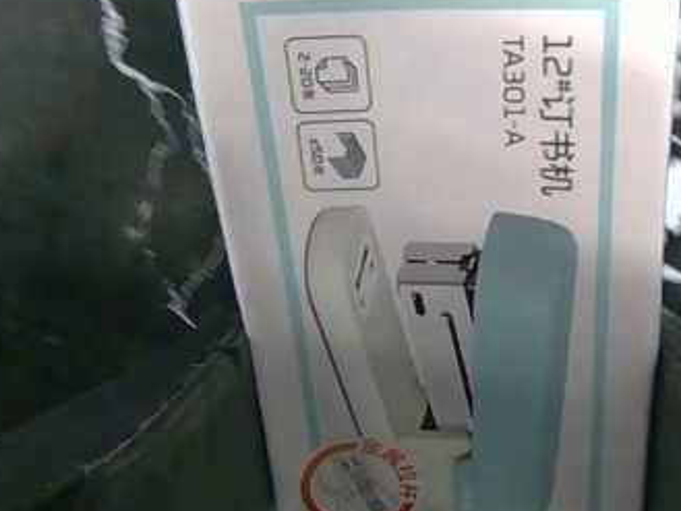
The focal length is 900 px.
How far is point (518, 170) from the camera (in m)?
0.103
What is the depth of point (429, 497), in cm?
12.4
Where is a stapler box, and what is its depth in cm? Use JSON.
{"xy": [433, 118], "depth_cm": 10.0}
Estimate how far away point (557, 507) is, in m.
0.125
